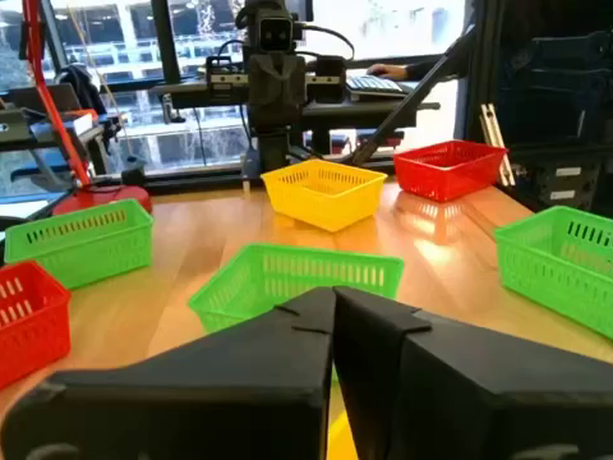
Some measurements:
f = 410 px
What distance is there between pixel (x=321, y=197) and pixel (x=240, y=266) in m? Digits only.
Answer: 0.187
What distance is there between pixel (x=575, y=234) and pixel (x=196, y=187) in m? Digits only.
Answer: 0.598
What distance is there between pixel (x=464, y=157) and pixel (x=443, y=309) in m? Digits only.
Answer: 0.437
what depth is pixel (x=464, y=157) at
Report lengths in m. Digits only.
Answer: 0.744
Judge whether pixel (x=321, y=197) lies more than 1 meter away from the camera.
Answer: No
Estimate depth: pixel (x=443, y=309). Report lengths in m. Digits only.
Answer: 0.388
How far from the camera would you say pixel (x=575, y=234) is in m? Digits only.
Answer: 0.439
